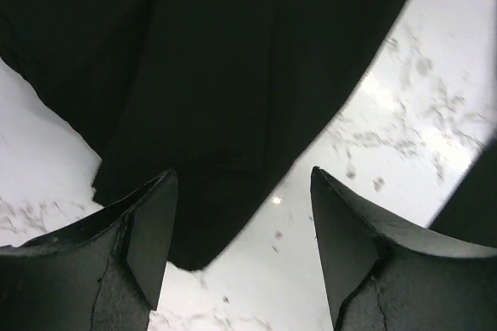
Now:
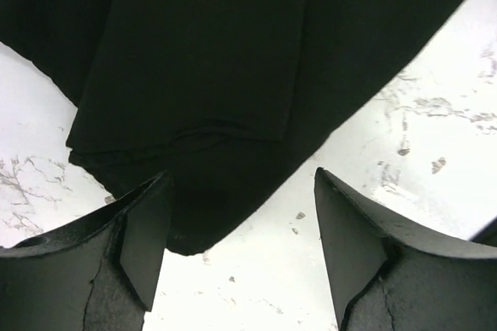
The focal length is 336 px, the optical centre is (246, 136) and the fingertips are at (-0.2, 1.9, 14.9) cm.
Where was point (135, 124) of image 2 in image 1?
[148, 166]
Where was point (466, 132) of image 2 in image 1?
[394, 156]
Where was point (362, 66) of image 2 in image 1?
[311, 112]
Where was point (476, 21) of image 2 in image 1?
[384, 77]
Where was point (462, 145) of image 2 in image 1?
[393, 167]
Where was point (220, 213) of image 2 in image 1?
[214, 234]
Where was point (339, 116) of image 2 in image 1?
[299, 149]
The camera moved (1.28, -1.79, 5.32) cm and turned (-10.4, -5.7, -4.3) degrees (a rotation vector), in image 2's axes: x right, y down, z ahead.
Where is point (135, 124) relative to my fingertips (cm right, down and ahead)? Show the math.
Match in image 1: (148, 166)
Lens distortion: small
Corrected for the turn = (148, 166) rotated by (10.4, 5.7, 4.3) degrees = (184, 99)
Shift in x = 184 − 135 = 49 px
Pixels from centre = 184 − 246 = -62 px
Depth = (focal length × move right − pixels from centre × move ahead) ÷ shift = (336 × 1.28 − (-62) × 5.32) ÷ 49 = (430.08 − (-329.84)) ÷ 49 = 759.92 ÷ 49 = 15.5 cm
Right of the camera = (x − centre x) × depth ÷ focal length = (135 − 246) × 15.5 ÷ 336 = -5.1 cm
Down from the camera = (y − centre y) × depth ÷ focal length = (124 − 136) × 15.5 ÷ 336 = -0.6 cm
From the fingertips = (right, down, depth) − fingertips = (-5.1, -0.6, 15.5) − (-0.2, 1.9, 14.9) = (-4.9, -2.5, 0.6) cm
If I closed now, would that point be between the fingertips? no
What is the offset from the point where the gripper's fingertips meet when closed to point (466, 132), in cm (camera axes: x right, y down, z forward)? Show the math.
Match in image 1: (394, 156)
Lens distortion: small, but the shift is too small to rely on once the turn is undone
Depth ≈ 18.7 cm
Right of the camera ≈ 12.4 cm
Down from the camera ≈ -0.2 cm
From the fingertips = (right, down, depth) − fingertips = (12.4, -0.2, 18.7) − (-0.2, 1.9, 14.9) = (12.6, -2.1, 3.8) cm
If I closed now, would that point be between the fingertips? no
